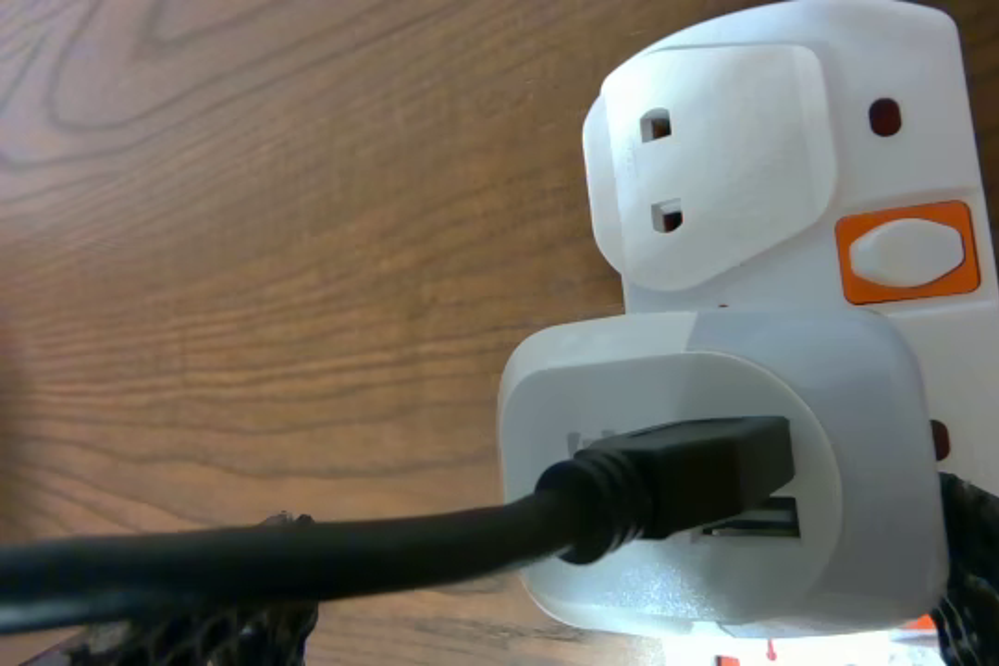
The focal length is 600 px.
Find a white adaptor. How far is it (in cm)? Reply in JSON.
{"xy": [783, 158], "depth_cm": 10.5}
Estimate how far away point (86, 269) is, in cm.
30.0
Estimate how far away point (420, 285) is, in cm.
18.5
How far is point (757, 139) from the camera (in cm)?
10.7
